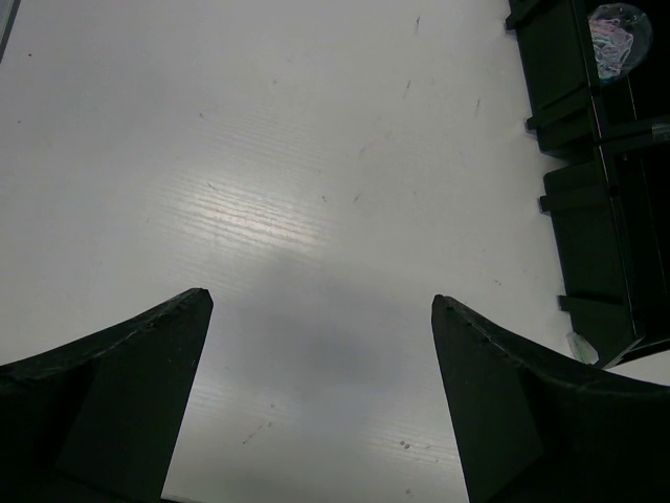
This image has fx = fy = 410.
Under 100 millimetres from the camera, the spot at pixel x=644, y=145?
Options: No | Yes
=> No
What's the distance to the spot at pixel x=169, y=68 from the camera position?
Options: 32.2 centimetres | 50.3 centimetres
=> 32.2 centimetres
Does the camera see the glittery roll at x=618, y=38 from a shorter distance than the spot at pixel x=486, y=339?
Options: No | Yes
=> No
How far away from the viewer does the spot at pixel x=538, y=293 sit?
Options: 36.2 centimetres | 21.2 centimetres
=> 36.2 centimetres
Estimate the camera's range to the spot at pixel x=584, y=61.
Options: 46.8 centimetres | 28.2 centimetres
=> 28.2 centimetres
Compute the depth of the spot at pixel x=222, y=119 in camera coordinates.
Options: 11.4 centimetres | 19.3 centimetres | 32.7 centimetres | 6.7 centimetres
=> 32.7 centimetres
